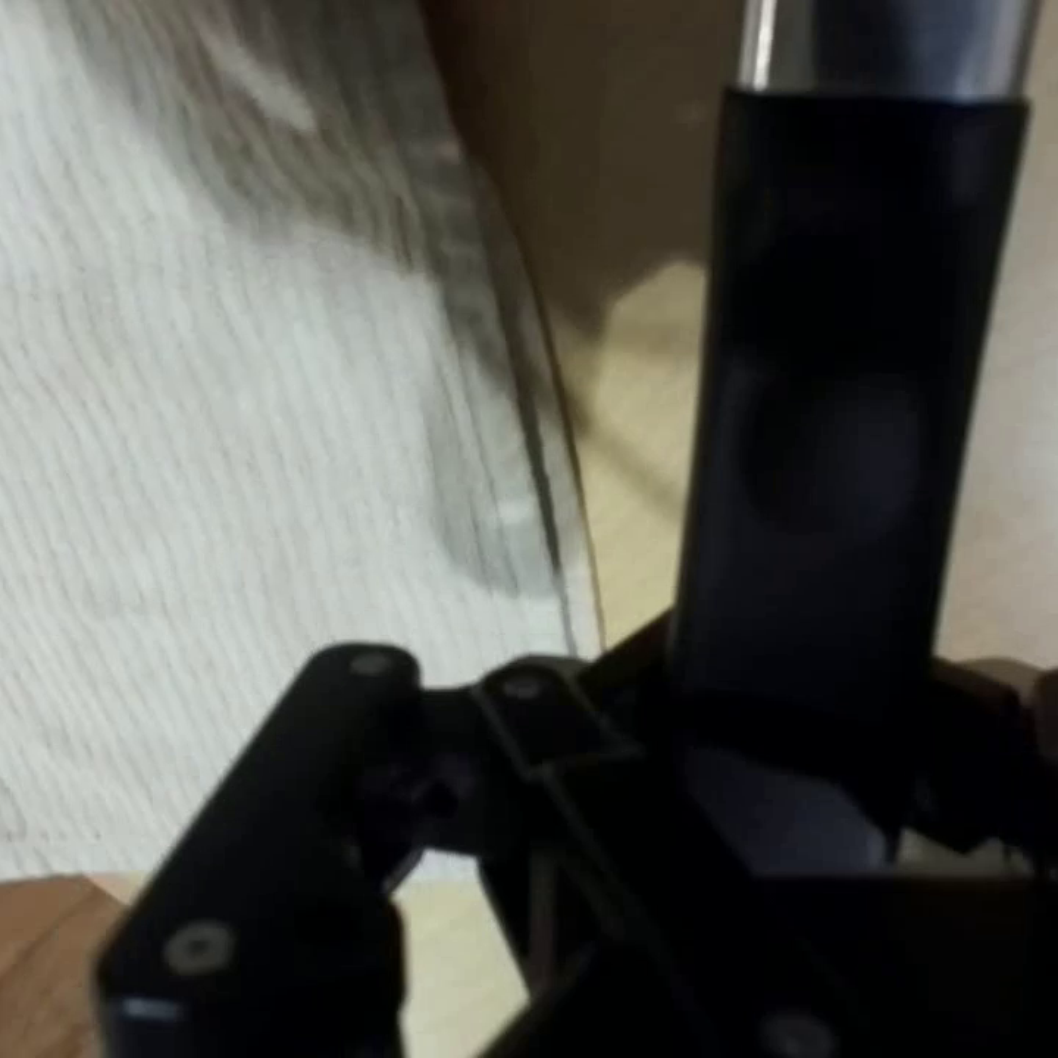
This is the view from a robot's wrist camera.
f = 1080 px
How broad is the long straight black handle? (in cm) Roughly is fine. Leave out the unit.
3

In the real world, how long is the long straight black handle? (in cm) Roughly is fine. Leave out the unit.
7

